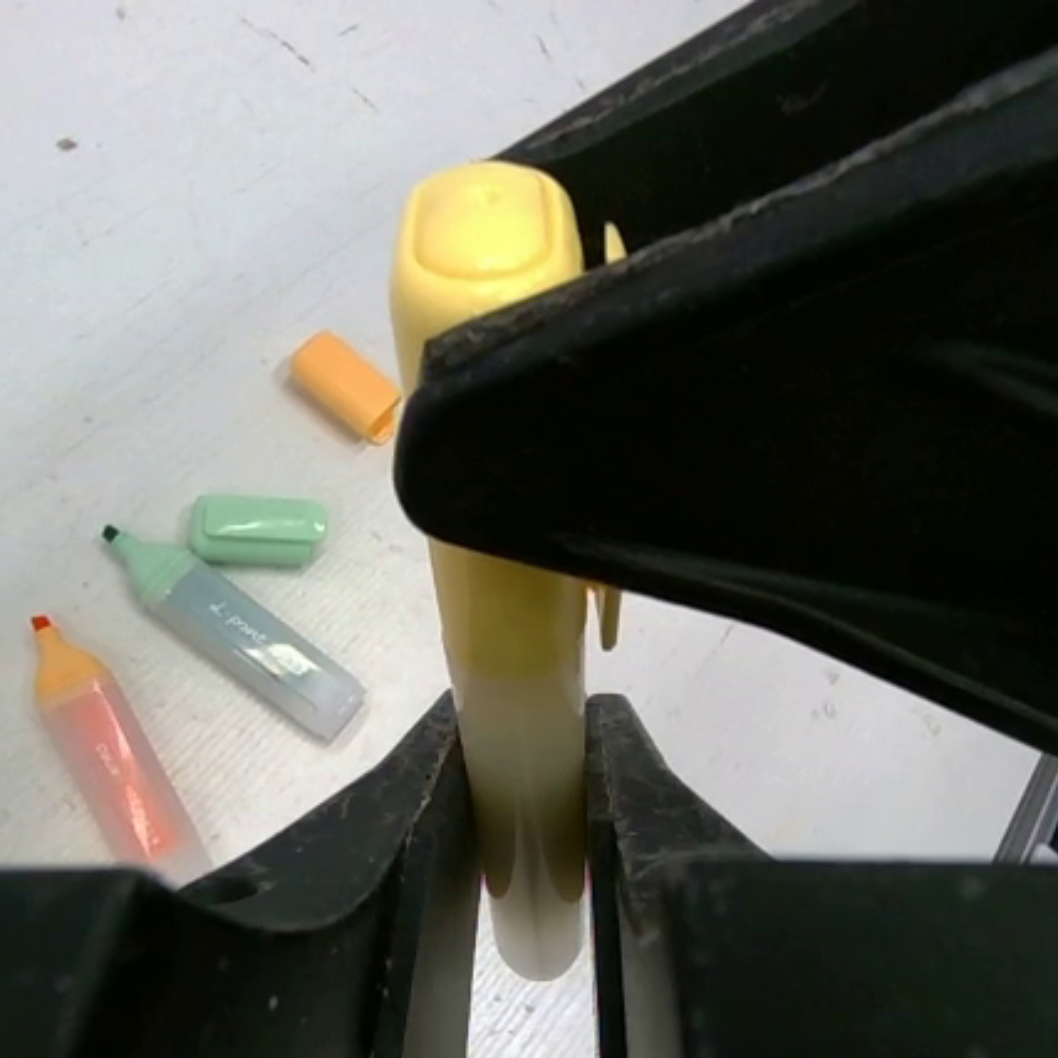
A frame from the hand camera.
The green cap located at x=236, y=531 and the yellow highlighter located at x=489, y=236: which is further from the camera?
The green cap.
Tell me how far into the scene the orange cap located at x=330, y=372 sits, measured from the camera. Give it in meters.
Approx. 0.365 m.
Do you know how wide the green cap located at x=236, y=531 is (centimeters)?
Approx. 2.3 cm.
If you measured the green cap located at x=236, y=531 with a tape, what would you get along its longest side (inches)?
Approx. 1.8 in.
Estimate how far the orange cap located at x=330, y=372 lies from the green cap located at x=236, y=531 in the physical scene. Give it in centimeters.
Approx. 7.3 cm.
